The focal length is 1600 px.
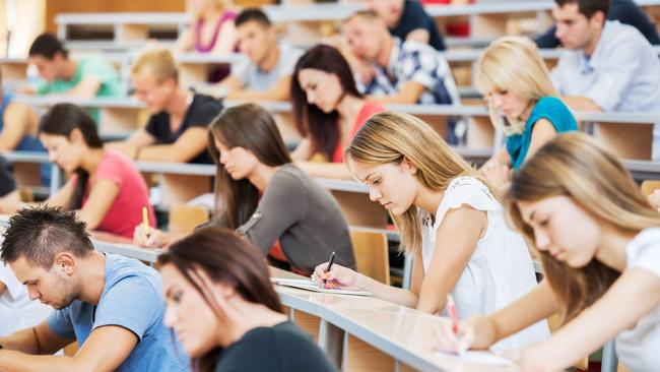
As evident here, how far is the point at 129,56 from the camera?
10787mm

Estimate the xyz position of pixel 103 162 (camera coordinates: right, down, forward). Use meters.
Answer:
(-0.93, -0.10, 6.54)

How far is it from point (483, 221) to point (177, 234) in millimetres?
2287

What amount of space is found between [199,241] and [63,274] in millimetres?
1363

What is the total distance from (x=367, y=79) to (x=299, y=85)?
64.5 inches

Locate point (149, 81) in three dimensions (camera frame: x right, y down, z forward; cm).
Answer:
(-88, -51, 781)

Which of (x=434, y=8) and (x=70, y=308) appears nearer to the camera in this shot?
(x=70, y=308)

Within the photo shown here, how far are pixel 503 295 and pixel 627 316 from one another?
133 centimetres

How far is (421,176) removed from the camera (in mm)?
3848

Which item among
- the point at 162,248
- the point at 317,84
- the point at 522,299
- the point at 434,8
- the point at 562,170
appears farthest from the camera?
the point at 434,8

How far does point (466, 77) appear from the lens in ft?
32.9

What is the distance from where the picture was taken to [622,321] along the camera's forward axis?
248cm

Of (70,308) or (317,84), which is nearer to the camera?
(70,308)

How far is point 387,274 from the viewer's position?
510cm

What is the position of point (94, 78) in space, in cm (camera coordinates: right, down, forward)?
(-145, -66, 990)

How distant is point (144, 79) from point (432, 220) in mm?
4049

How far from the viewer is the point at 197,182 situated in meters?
7.96

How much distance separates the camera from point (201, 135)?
7.67 m

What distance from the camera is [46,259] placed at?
369 centimetres

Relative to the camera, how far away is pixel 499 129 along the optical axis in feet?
18.5

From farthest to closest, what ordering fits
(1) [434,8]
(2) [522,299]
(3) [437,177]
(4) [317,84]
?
1. (1) [434,8]
2. (4) [317,84]
3. (3) [437,177]
4. (2) [522,299]

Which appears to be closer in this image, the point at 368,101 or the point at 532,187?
the point at 532,187

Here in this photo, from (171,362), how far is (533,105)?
207 centimetres
